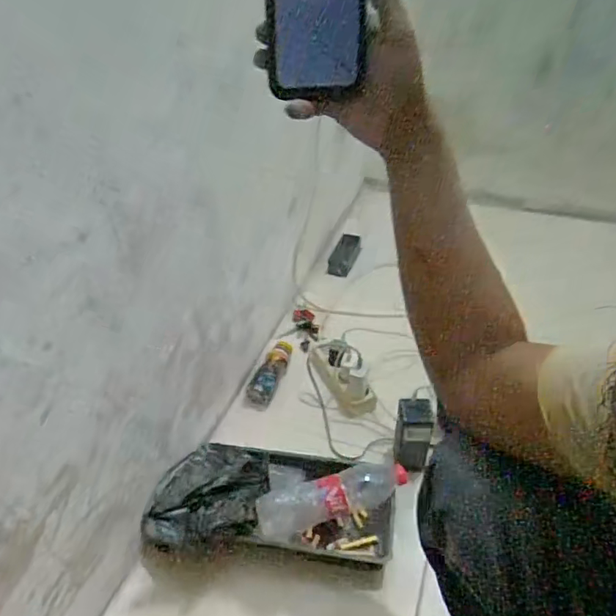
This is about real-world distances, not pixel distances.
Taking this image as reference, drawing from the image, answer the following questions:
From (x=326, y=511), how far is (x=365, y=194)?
2.853ft

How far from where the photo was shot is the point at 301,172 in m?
1.132

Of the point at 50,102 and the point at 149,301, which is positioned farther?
the point at 50,102

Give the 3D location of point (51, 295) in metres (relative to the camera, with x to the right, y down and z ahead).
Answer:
(-0.259, -0.012, 0.516)

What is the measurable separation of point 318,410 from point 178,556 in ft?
1.273

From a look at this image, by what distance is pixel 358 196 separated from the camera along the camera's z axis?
1.365m

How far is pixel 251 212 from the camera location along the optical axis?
1197 mm

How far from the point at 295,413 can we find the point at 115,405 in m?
0.425

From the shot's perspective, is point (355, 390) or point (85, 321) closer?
point (85, 321)

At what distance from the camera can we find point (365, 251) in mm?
1395

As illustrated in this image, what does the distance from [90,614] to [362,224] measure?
1049 millimetres

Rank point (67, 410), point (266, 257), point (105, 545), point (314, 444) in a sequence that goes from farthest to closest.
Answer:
1. point (266, 257)
2. point (314, 444)
3. point (105, 545)
4. point (67, 410)

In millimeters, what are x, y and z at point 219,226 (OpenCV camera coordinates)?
(-208, -192, 1201)

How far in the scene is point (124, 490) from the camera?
70.9cm

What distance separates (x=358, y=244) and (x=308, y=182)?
0.926 ft

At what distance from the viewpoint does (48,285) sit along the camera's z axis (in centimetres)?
51.1

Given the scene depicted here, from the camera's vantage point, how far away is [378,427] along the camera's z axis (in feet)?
3.184

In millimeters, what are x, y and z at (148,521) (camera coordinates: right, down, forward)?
(-232, 310, 744)

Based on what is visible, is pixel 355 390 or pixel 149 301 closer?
pixel 149 301

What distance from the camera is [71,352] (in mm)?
560

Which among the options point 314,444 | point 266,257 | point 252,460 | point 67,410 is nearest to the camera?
point 67,410

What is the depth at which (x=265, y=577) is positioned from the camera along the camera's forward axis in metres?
0.718

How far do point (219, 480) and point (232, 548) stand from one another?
0.324 feet
